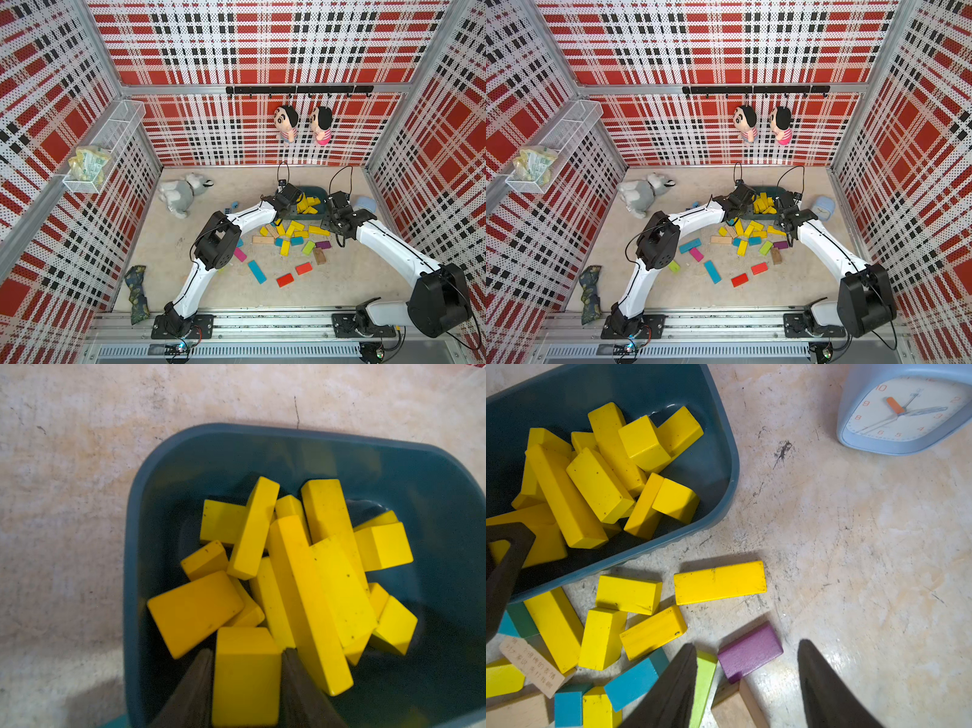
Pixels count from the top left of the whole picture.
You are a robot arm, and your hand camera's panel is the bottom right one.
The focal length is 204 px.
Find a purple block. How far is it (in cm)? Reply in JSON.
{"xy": [751, 657], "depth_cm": 19.4}
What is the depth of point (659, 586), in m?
0.21
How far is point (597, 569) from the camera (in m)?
0.15
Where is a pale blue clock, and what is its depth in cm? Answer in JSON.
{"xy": [912, 411], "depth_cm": 16.9}
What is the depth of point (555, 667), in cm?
20.4
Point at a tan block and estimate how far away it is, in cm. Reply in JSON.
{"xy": [531, 667], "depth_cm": 20.4}
